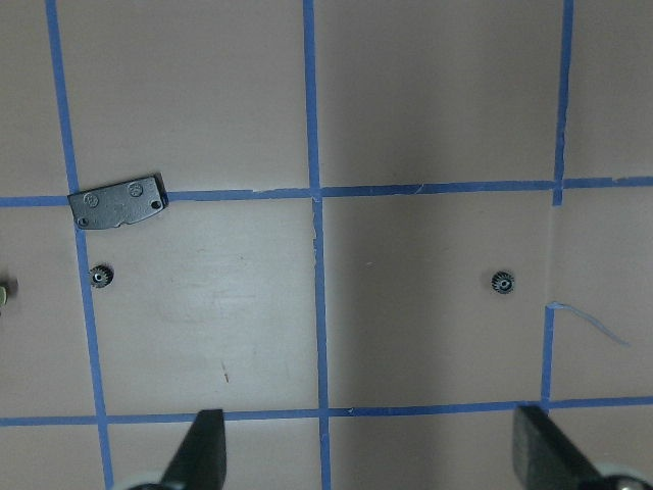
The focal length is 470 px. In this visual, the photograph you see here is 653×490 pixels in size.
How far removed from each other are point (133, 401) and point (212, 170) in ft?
0.870

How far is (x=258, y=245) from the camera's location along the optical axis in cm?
48.2

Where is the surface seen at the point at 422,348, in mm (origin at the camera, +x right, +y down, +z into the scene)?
(100, 108, 505)

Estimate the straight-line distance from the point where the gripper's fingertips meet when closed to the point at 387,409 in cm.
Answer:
38.0

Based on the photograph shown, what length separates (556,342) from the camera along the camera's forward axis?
50.5 centimetres

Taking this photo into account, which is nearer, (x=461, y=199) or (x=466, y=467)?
(x=461, y=199)

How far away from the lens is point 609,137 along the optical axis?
46.6cm

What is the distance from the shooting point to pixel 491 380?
51.2 centimetres

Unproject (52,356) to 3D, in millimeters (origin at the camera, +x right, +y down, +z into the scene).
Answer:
(-294, 117, 502)

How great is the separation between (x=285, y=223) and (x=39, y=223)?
0.247 meters

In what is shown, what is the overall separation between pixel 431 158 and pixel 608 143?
0.176m

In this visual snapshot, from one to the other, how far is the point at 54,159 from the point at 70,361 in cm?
21.2

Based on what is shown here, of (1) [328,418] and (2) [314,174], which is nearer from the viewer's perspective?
(2) [314,174]

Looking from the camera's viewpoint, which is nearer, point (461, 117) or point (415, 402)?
point (461, 117)

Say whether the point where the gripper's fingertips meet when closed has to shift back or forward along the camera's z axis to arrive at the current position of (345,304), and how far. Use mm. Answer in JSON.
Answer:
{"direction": "forward", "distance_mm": 335}

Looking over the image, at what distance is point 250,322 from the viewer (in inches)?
19.57

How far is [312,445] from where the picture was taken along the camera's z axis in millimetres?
524

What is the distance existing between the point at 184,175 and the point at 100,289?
0.149 m

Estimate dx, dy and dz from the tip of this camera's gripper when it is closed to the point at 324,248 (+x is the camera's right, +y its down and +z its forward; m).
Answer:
(-0.017, -0.056, 0.323)

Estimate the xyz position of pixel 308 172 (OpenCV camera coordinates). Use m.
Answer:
(-0.020, -0.074, 0.469)

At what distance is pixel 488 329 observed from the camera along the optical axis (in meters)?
0.501

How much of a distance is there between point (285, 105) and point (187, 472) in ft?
1.295

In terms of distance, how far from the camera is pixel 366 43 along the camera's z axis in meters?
0.448

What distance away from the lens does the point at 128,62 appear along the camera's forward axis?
44.8 cm

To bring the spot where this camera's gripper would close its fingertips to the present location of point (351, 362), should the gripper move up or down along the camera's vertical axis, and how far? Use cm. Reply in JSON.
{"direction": "down", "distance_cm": 6.7}
